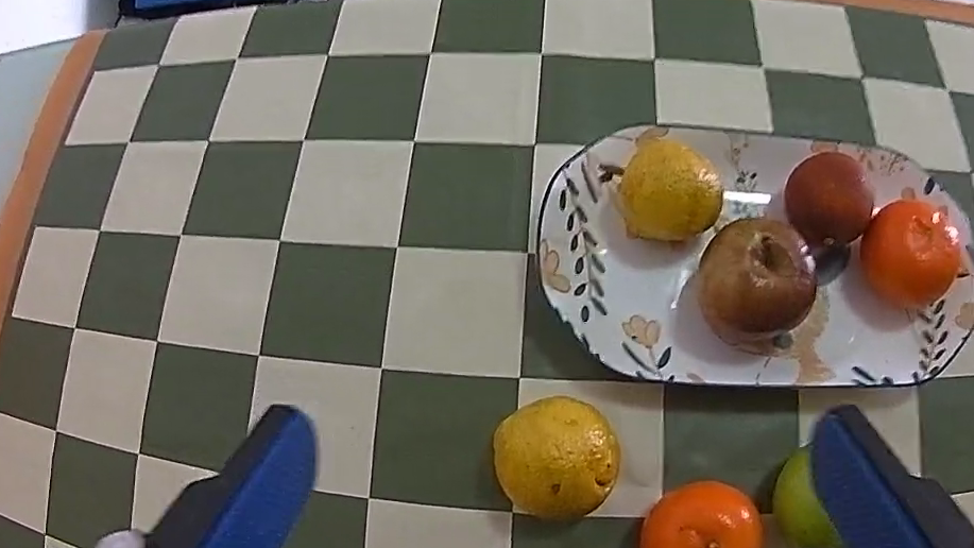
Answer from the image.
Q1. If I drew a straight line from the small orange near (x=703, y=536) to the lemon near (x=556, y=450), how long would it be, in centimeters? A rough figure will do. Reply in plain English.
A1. The segment joining the small orange near (x=703, y=536) and the lemon near (x=556, y=450) has a length of 8 centimeters.

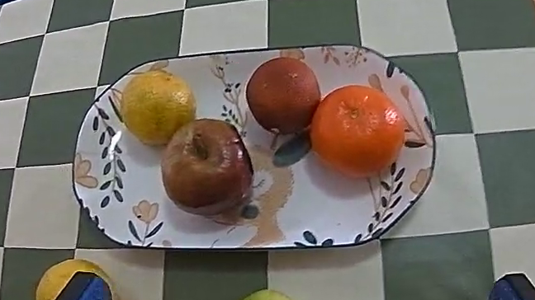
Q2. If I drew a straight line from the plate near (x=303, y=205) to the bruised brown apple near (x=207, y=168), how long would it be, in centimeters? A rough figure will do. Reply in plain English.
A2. The segment joining the plate near (x=303, y=205) and the bruised brown apple near (x=207, y=168) has a length of 8 centimeters.

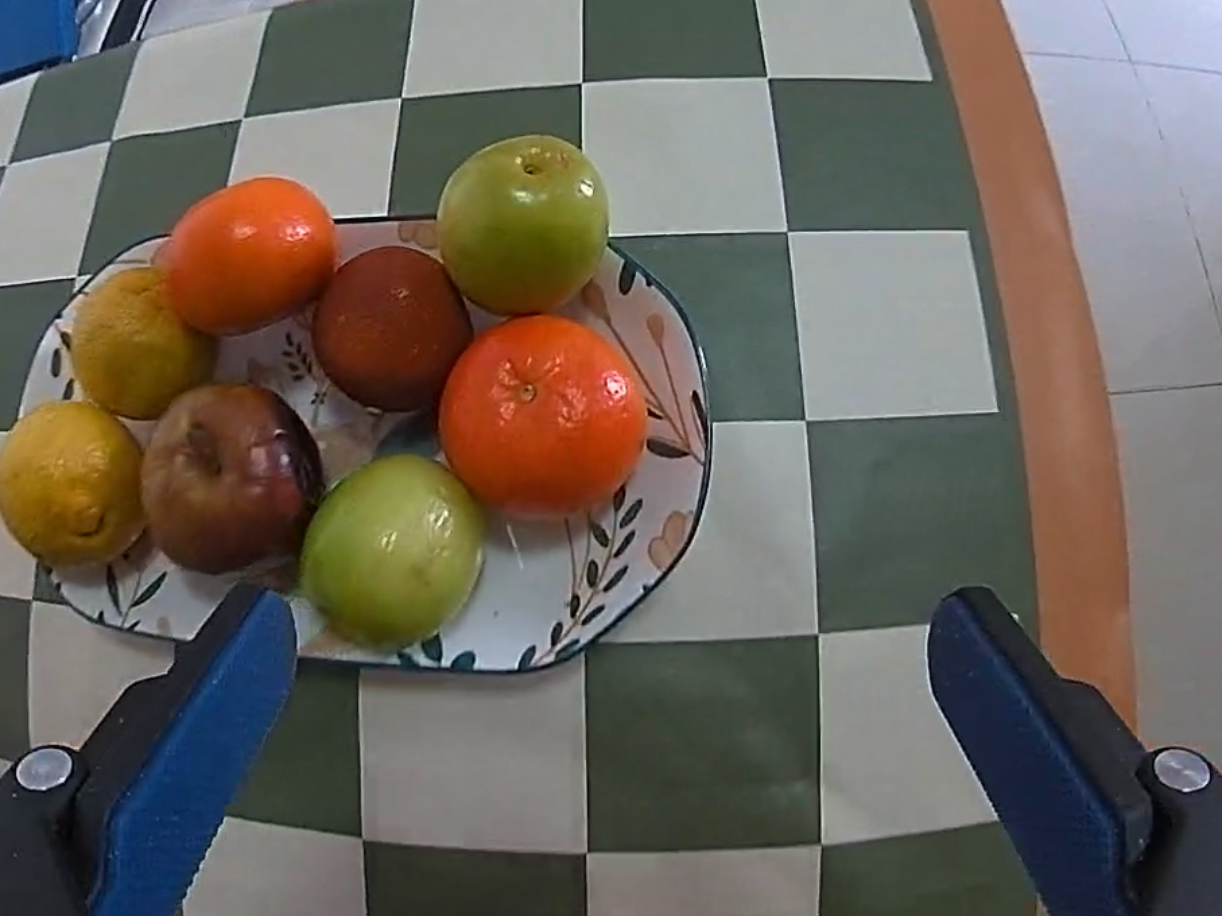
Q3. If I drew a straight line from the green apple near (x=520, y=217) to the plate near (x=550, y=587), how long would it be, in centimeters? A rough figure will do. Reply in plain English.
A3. The segment joining the green apple near (x=520, y=217) and the plate near (x=550, y=587) has a length of 12 centimeters.

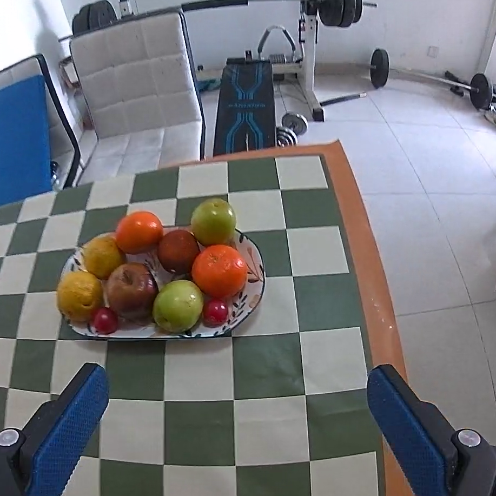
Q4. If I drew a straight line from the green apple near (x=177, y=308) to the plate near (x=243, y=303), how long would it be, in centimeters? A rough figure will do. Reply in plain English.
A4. The segment joining the green apple near (x=177, y=308) and the plate near (x=243, y=303) has a length of 8 centimeters.

